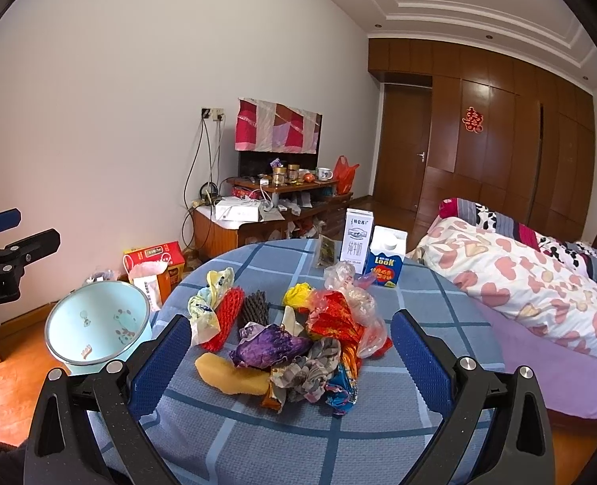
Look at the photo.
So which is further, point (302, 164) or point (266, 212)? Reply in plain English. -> Of point (302, 164) and point (266, 212), the one farther from the camera is point (302, 164).
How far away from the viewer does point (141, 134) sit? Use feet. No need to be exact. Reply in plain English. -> The estimated depth of point (141, 134) from the camera is 4 ft.
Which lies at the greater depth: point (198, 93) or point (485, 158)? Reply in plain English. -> In terms of distance to the camera, between point (198, 93) and point (485, 158) the larger belongs to point (485, 158).
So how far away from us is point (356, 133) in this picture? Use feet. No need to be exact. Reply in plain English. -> The scene depth at point (356, 133) is 10 ft.
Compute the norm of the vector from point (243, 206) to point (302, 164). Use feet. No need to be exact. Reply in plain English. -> The Euclidean distance from point (243, 206) to point (302, 164) measures 3 ft.
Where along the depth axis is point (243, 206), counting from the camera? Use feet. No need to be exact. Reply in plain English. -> The distance from the camera to point (243, 206) is 4 ft.
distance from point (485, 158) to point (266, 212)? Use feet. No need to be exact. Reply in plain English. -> The Euclidean distance from point (485, 158) to point (266, 212) measures 10 ft.
